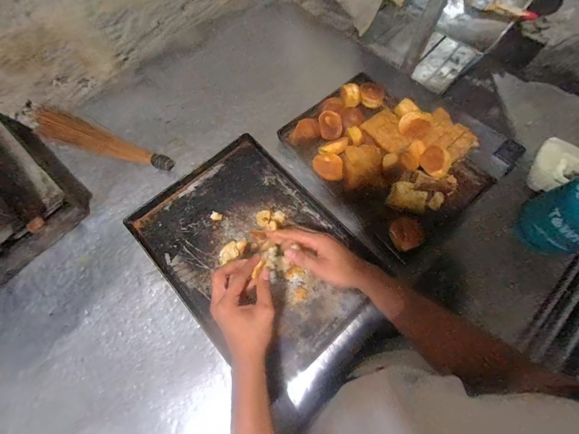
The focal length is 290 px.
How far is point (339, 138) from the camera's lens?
2.187ft

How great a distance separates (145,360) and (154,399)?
0.07 m

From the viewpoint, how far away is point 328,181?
653 mm

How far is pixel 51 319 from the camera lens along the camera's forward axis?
59.3cm

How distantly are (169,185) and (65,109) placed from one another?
38.6cm

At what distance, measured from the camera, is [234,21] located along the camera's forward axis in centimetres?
84.6

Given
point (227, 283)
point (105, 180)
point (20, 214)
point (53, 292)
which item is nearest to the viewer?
point (227, 283)

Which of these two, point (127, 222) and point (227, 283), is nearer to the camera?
point (227, 283)

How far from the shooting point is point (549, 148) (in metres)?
1.59

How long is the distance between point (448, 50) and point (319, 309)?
901mm

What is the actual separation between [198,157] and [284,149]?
20.5cm

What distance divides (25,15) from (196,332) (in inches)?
28.25

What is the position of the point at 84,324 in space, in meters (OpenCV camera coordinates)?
(-0.412, 0.217, 0.590)

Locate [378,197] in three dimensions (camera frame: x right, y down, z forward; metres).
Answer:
(0.190, -0.042, 0.632)

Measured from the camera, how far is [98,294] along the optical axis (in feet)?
2.00

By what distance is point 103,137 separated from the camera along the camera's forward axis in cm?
71.4

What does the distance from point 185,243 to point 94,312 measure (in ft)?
0.73

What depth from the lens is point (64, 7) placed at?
2.068 ft

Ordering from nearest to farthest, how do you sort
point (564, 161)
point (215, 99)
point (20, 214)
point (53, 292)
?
point (20, 214)
point (53, 292)
point (215, 99)
point (564, 161)

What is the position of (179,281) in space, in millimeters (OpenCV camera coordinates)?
(-224, 132, 600)

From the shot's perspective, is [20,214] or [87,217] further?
[87,217]

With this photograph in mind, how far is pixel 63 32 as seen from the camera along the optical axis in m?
0.66
